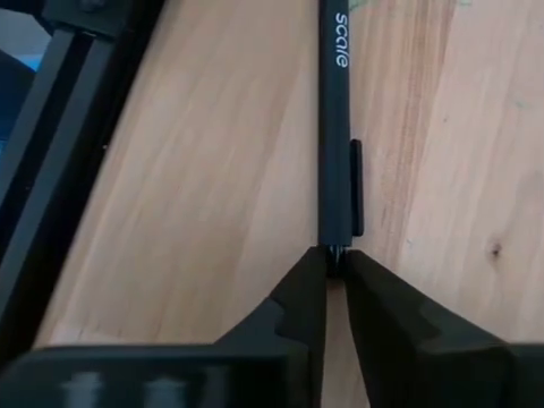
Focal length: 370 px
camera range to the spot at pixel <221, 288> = 11.1 centimeters
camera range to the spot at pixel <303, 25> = 12.3 centimeters
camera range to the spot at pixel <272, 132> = 11.8 centimeters
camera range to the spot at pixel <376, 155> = 11.4 centimeters
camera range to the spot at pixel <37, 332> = 11.3 centimeters
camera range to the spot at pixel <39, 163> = 11.7 centimeters
